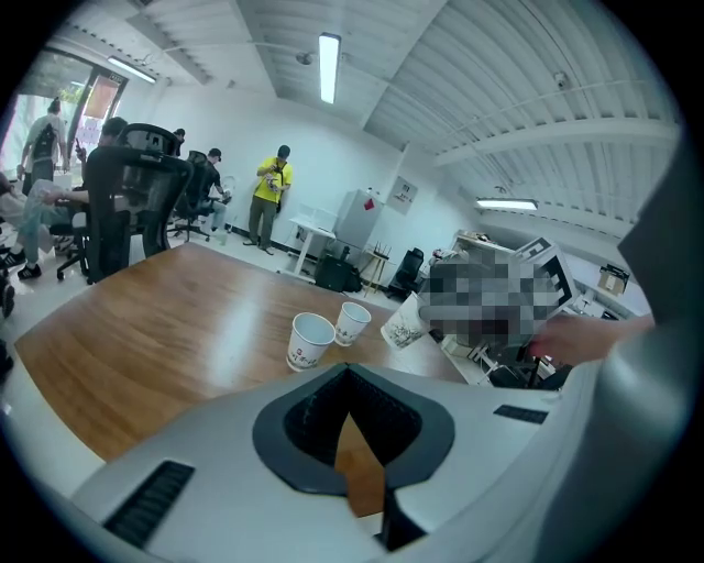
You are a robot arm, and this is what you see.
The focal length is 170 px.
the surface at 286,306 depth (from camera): 433 mm
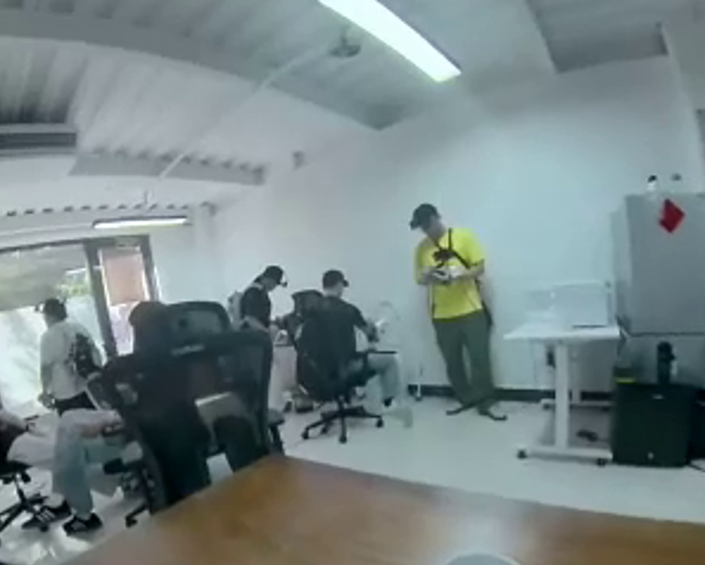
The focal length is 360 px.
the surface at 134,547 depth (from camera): 415 mm
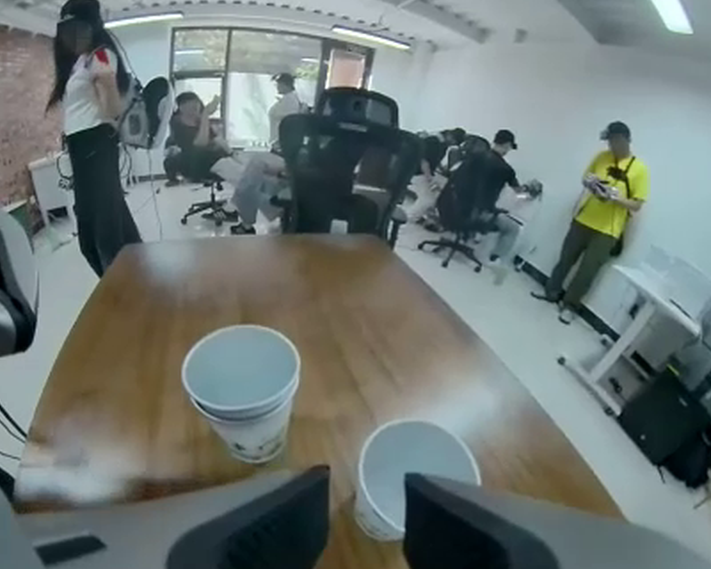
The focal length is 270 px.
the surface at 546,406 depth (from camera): 1205 mm
